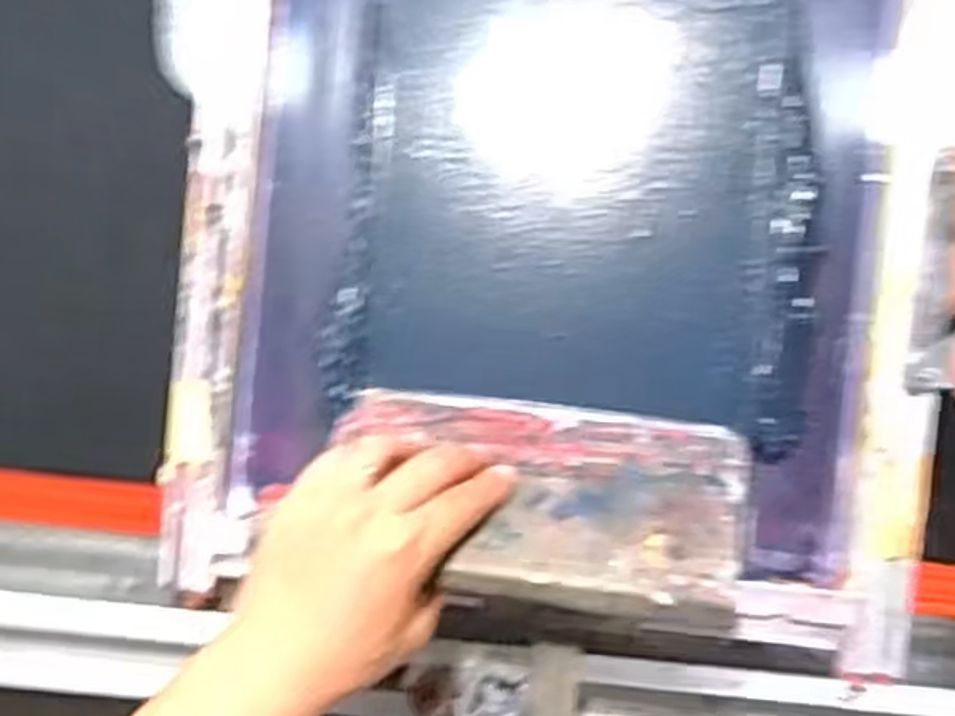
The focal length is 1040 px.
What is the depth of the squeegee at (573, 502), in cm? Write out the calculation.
Edge pixels: (331, 440), (748, 491)
Real size ≈ 21.5 cm
Size in the image = sqrt((748 - 331)^2 + (491 - 440)^2) = 420 px
Distance from the camera = focal length * real size / size in the image = 1040 * 21.5 / 420 = 53.2 cm
